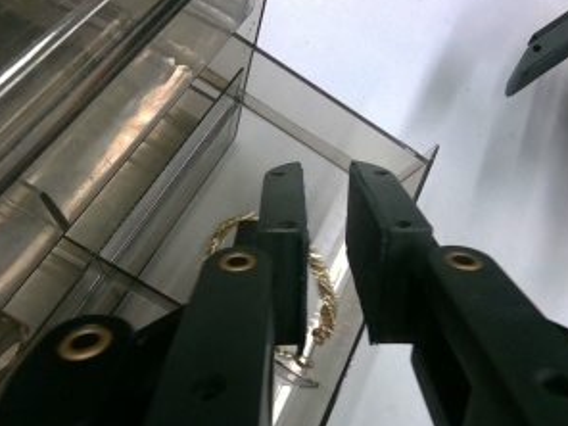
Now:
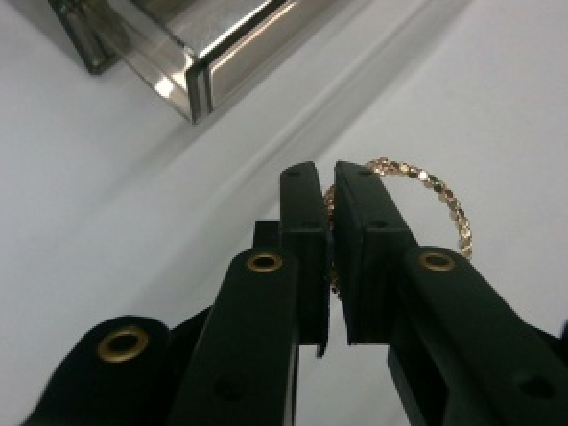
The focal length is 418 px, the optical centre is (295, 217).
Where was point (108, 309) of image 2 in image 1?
out of view
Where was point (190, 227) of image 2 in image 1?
out of view
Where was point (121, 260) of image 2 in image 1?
out of view
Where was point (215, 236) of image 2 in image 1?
out of view
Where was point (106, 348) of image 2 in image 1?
on the gripper
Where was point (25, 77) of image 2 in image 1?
out of view
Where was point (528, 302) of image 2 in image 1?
out of view
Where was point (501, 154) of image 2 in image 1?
out of view
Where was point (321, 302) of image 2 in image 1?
on the gripper
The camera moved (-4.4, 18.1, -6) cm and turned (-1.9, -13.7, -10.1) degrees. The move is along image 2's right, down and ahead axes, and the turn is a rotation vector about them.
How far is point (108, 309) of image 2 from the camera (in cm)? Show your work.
Match in image 1: out of view, so can't triangulate
Depth ≈ 15.2 cm
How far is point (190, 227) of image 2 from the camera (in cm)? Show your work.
Match in image 1: out of view, so can't triangulate
Depth ≈ 16.4 cm
